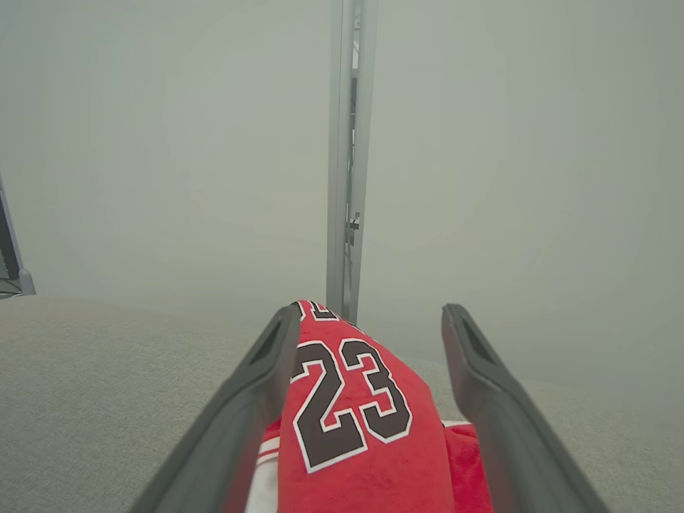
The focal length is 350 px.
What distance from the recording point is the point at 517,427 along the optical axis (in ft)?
0.208

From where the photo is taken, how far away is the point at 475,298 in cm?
65.7

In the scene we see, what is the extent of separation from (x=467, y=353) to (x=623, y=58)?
641 millimetres

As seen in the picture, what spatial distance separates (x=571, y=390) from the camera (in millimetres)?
412

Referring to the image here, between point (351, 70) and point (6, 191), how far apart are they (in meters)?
1.024

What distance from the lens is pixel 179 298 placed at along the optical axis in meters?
0.897

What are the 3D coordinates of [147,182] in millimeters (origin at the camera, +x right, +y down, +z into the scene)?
(-448, -170, 826)

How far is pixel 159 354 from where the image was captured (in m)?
0.418

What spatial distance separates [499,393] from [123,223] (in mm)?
1000

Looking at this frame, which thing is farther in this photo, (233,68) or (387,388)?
(233,68)

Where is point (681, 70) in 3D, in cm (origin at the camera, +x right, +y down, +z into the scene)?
(49.1, -27.0, 45.9)

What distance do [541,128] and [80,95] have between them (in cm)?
97.2

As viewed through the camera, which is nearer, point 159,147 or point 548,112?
point 548,112

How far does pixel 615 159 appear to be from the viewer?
20.42 inches

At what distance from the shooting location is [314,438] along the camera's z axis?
0.674ft

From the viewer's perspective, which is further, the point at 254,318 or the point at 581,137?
the point at 254,318

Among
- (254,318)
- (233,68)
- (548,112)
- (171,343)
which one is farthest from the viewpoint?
(254,318)

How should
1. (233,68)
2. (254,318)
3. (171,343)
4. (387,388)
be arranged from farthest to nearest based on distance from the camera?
(254,318) → (233,68) → (171,343) → (387,388)

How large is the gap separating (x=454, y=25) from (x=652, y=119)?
335mm

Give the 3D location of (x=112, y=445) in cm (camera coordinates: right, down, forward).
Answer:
(-18.3, 15.0, 28.2)

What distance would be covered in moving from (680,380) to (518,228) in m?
0.394

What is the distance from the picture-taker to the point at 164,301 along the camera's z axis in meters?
0.915

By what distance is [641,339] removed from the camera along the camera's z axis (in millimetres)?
571
